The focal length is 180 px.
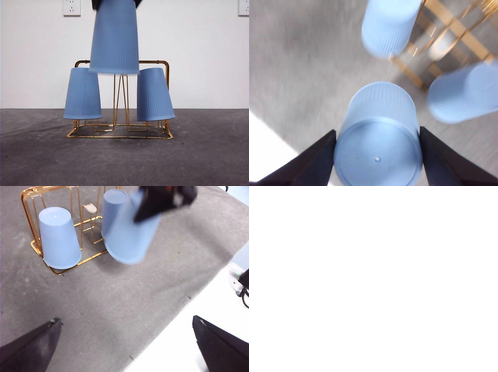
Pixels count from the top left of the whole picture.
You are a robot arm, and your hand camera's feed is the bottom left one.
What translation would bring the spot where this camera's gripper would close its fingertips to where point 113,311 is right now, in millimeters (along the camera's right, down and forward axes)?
(-33, 46, 286)

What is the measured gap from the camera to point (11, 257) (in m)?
0.431

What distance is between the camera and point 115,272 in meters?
0.470

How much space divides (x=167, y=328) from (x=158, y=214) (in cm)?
26.9

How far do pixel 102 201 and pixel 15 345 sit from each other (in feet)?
2.019

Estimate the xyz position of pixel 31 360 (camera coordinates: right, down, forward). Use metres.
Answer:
(-0.049, 0.042, 0.091)

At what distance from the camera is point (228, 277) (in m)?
0.543

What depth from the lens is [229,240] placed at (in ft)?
2.120

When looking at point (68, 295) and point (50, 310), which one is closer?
point (50, 310)

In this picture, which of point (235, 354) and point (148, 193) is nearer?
point (235, 354)

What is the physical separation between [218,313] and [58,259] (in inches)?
16.31

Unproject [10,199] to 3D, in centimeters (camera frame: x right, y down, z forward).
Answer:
(-35.6, -24.5, 53.6)

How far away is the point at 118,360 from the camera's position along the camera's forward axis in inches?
14.02

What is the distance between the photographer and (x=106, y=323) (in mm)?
391

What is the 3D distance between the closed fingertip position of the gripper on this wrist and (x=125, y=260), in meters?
0.227

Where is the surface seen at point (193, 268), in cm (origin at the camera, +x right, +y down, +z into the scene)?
(20.0, -3.4, 53.6)

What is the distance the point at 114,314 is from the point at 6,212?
430 mm

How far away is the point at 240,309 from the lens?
485mm

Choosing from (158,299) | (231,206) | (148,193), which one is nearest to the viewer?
(148,193)

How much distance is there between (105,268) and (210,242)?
1.282 feet

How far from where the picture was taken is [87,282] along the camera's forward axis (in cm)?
43.7

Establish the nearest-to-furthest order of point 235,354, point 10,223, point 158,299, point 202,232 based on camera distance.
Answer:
point 235,354, point 158,299, point 10,223, point 202,232

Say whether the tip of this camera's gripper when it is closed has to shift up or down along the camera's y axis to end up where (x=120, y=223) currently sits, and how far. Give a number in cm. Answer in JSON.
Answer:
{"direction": "up", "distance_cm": 12.2}

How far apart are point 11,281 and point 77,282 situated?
0.142 m

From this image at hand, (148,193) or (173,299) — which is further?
(173,299)

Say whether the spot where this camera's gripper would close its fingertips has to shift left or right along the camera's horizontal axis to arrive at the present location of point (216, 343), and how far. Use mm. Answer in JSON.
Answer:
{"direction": "right", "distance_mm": 46}

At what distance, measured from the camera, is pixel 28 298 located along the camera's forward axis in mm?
387
